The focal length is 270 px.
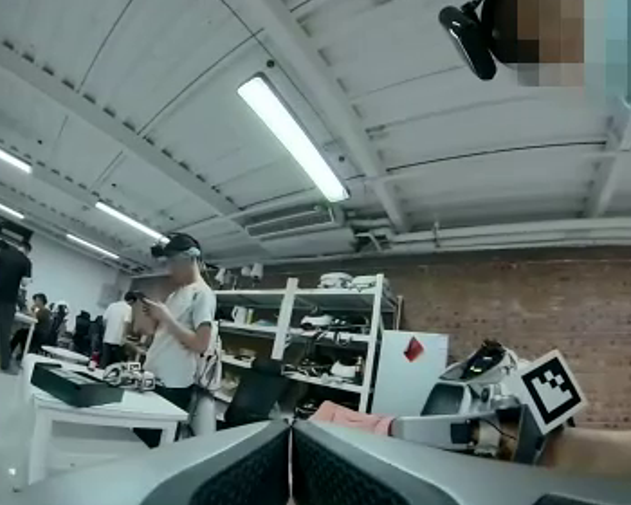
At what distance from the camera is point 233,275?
4072 millimetres

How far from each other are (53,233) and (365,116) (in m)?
6.14

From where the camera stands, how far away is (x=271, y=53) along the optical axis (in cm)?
180.0

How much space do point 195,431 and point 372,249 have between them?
2979 millimetres

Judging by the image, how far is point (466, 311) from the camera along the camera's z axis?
106.73 inches

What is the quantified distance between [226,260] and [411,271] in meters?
3.39

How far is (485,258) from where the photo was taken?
286.8 centimetres

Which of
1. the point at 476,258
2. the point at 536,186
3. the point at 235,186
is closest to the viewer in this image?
the point at 536,186

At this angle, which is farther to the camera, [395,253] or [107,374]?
[395,253]

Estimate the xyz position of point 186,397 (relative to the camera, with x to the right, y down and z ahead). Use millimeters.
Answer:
(-693, 769, 1230)

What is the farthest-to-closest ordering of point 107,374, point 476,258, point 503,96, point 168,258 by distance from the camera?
point 476,258, point 503,96, point 168,258, point 107,374

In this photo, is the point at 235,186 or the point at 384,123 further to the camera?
the point at 235,186

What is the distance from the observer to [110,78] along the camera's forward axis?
6.451 feet

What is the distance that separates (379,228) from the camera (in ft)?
10.75

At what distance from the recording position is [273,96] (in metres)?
1.66

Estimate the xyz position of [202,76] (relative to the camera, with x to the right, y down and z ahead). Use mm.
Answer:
(-888, -1476, 1990)

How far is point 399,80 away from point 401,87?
67 mm

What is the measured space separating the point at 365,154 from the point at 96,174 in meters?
3.91

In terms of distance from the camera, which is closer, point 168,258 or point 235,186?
point 168,258

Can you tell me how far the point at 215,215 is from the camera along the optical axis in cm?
417.9

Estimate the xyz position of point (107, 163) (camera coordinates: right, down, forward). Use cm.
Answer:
(-286.6, -135.4, 320.0)

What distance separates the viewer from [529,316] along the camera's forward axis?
2.31 metres

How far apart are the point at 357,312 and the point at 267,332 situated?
45.29 inches
